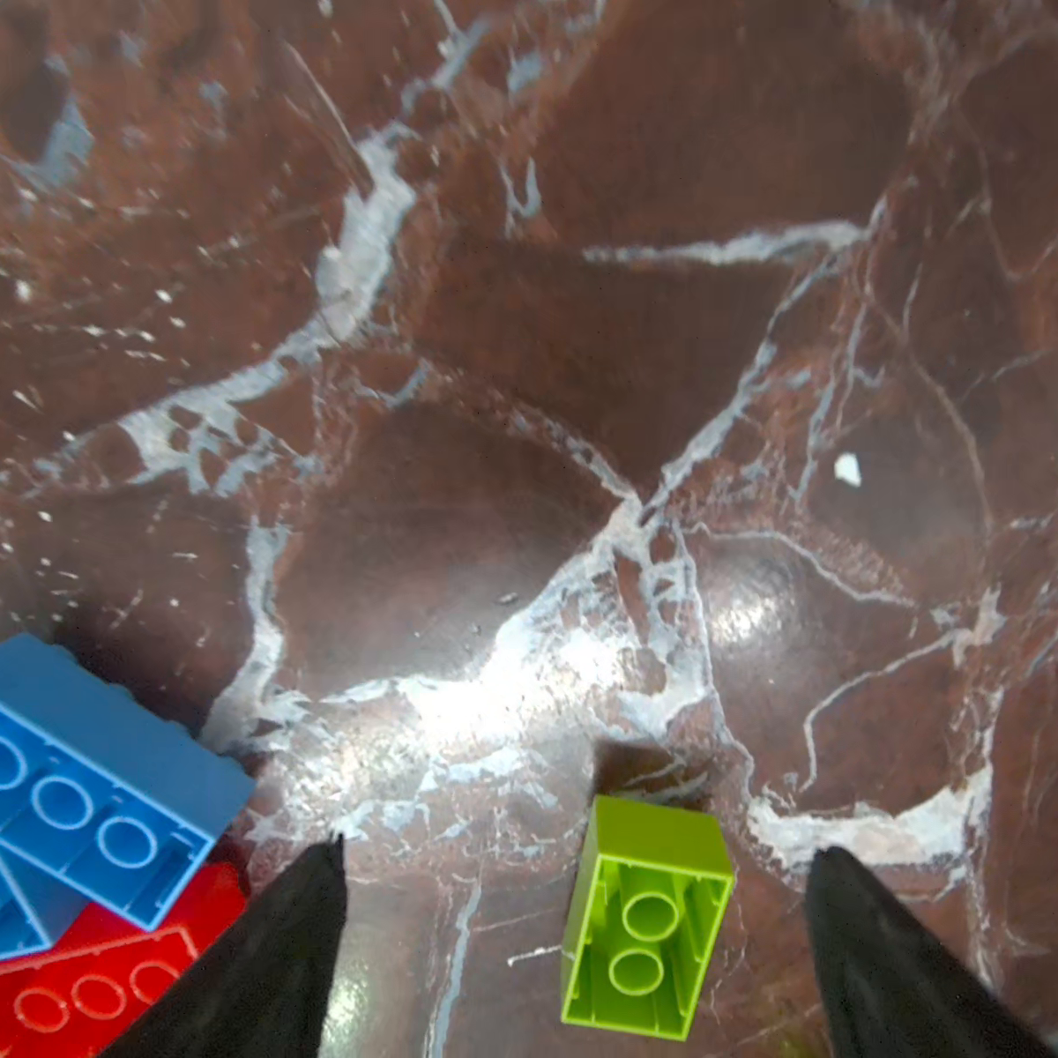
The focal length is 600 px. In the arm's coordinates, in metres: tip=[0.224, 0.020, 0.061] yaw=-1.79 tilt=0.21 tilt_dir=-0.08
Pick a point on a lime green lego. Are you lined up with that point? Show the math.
Lime green lego: pixel (656, 875)
Spot straight below the gripper: (566, 685)
Error right in the picture ≈ 0.022 m
Error up in the picture ≈ -0.039 m
Picture right, in the arm's axes = (cos(yaw), sin(yaw)) = (cos(-1.79), sin(-1.79)) = (-0.217, -0.976)
Picture up, in the arm's axes = (-sin(yaw), cos(yaw)) = (0.976, -0.217)
Move = error right * picture right + error up * picture up = 0.022 * (-0.217, -0.976) + (-0.039) * (0.976, -0.217) = (-0.043, -0.013) m
New position = tip + move = (0.224, 0.020) + (-0.043, -0.013) = (0.181, 0.007) m
Distance to move = sqrt((-0.043)^2 + (-0.013)^2) = 0.045 m
Lined up (within 0.02 m)? 0.045 >= 0.02, so no
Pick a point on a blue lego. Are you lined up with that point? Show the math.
Blue lego: pixel (39, 755)
Spot straight below the gripper: (566, 685)
Error right in the picture ≈ -0.118 m
Error up in the picture ≈ -0.007 m
Picture right, in the arm's axes = (cos(yaw), sin(yaw)) = (cos(-1.79), sin(-1.79)) = (-0.217, -0.976)
Picture up, in the arm's axes = (-sin(yaw), cos(yaw)) = (0.976, -0.217)
Move = error right * picture right + error up * picture up = -0.118 * (-0.217, -0.976) + (-0.007) * (0.976, -0.217) = (0.019, 0.117) m
New position = tip + move = (0.224, 0.020) + (0.019, 0.117) = (0.243, 0.137) m
Distance to move = sqrt(0.019^2 + 0.117^2) = 0.119 m
Lined up (within 0.02 m)? 0.119 >= 0.02, so no
